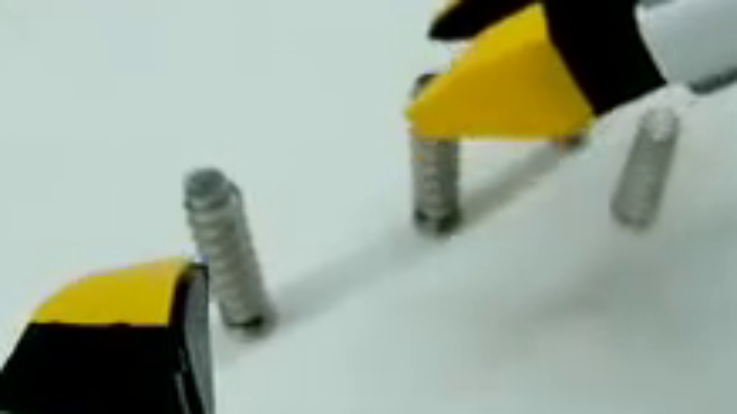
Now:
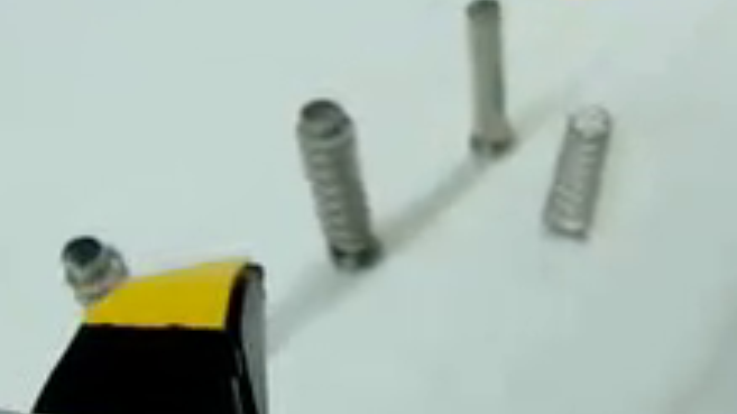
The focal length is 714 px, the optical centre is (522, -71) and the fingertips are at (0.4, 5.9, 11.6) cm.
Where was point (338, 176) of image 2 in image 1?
[436, 143]
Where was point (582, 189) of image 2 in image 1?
[649, 184]
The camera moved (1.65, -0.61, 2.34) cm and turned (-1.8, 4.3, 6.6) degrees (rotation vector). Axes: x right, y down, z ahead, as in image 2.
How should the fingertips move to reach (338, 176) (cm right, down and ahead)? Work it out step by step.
In image 1: (436, 143)
Lens distortion: too large to triangulate
Depth ≈ 18.3 cm
Right of the camera ≈ -5.1 cm
Down from the camera ≈ 6.8 cm
From the fingertips = (right, down, depth) − fingertips = (-5.1, 6.8, 18.3) − (0.4, 5.9, 11.6) = (-5.5, 0.9, 6.7) cm
Is that point where the fingertips would close? no
